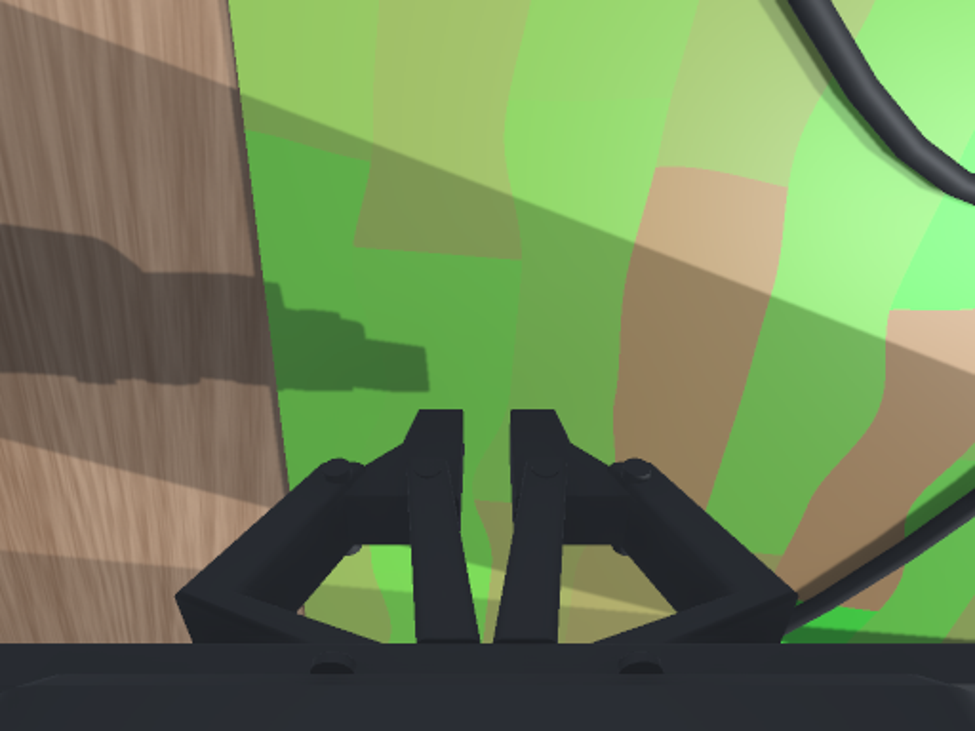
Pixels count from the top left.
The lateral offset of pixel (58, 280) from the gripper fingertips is 9.0 cm left.
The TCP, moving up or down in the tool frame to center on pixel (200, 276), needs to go 2.5 cm up.
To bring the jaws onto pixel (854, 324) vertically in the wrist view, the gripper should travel 1.5 cm up.
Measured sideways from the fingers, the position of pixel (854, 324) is 7.8 cm right.
